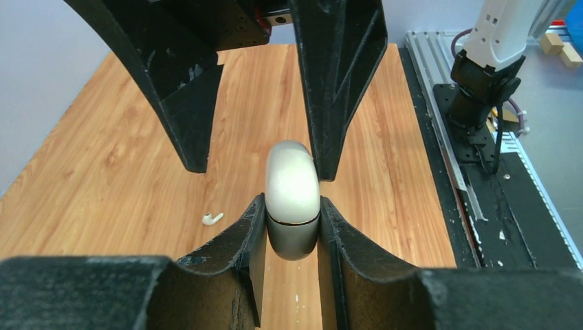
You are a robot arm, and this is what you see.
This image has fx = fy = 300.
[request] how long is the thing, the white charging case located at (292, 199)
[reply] 53 mm.
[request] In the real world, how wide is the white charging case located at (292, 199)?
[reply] 22 mm.
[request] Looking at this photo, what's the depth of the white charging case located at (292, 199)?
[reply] 112 mm.
